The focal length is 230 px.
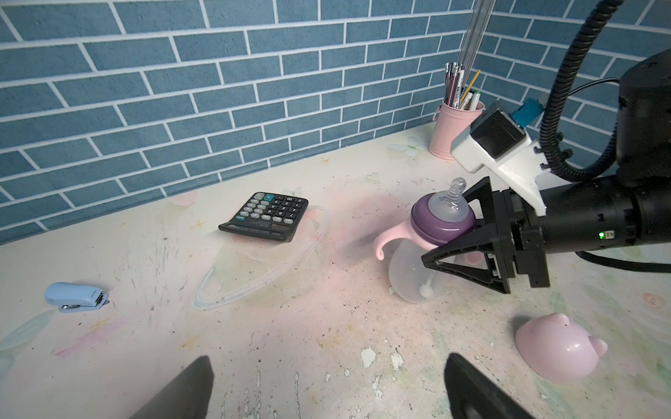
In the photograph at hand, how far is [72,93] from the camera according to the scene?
365mm

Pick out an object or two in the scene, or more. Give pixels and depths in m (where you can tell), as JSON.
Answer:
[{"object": "clear nipple", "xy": [454, 198]}, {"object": "baby bottle", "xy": [414, 275]}, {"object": "pink handle ring", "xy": [384, 241]}, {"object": "purple collar", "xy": [443, 229], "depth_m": 0.233}]

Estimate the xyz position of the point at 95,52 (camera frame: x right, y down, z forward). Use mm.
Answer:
(-350, -244, 355)

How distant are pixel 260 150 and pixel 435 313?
49.6 cm

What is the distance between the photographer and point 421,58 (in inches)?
25.59

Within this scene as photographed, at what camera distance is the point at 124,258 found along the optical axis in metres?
0.387

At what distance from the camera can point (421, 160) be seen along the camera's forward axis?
23.70 inches

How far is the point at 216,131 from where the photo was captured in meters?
0.506

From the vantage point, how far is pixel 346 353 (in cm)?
29.1

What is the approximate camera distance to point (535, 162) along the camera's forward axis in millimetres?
197

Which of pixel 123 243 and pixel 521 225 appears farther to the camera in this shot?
pixel 123 243

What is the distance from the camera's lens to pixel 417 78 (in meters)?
0.680

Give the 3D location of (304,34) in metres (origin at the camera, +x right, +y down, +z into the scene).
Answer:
(-0.048, -0.364, 0.480)

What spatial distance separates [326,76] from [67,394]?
0.649m

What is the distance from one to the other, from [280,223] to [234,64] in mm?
306

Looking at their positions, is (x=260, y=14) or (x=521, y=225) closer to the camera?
(x=521, y=225)

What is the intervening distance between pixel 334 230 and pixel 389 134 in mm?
411

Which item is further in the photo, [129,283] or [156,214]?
[156,214]
